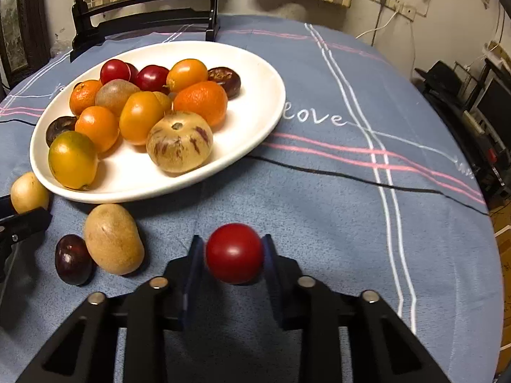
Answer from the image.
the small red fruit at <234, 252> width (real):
3.0 centimeters
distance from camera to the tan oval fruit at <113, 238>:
9.5 centimeters
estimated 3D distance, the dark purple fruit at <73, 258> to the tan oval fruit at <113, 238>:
3.5 centimeters
